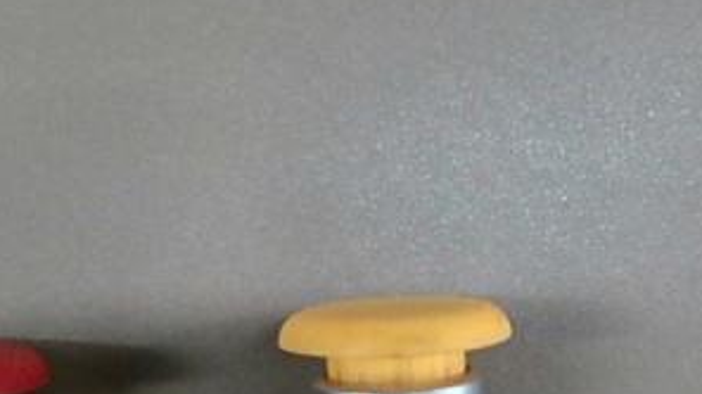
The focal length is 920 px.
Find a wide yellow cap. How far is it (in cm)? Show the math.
Position in the image: (409, 340)
Edge pixels: (281, 344), (492, 344)
Apparent size = 492 - 281 = 211 px
Real size ≈ 3.7 cm
Depth = focal length · real size / apparent size = 920 · 3.7 / 211 = 16.1 cm
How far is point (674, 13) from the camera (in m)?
0.186
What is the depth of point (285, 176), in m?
0.180
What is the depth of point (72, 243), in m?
0.176
